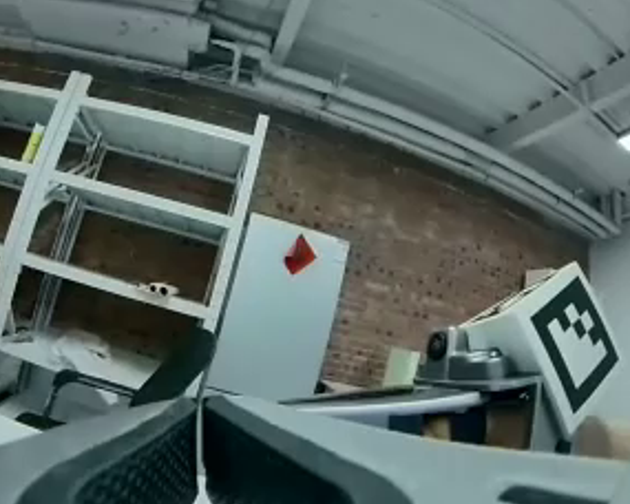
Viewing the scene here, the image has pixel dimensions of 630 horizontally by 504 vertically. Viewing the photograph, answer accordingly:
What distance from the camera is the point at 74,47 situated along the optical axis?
5.705 ft

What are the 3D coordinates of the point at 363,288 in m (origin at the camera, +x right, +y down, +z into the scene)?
(0.353, 0.261, 2.523)

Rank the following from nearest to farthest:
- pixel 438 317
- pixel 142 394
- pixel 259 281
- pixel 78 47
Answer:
pixel 142 394, pixel 259 281, pixel 78 47, pixel 438 317

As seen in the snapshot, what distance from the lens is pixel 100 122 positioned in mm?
1536

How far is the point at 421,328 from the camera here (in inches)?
105.73

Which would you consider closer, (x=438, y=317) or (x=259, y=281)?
(x=259, y=281)

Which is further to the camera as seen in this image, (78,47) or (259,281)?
(78,47)

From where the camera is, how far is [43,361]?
110.4cm

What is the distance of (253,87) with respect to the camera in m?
2.132

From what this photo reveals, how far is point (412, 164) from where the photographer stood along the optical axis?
2.805m

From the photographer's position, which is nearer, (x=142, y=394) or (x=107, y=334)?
(x=142, y=394)

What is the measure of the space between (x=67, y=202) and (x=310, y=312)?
163.7cm

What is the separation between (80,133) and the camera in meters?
1.709

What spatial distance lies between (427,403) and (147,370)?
1.786 meters

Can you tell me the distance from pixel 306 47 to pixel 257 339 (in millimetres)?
2042

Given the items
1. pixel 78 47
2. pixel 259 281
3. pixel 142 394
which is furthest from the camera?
pixel 78 47

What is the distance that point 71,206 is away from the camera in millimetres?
1695

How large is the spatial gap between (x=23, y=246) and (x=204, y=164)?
119.9 cm

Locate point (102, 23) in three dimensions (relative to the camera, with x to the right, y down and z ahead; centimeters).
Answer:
(-125.9, -152.2, 158.7)

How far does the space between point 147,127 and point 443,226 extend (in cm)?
236.3

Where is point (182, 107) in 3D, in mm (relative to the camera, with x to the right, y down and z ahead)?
(-900, -1059, 2149)

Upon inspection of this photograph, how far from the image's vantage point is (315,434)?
92 millimetres

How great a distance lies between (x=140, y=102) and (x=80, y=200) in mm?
867
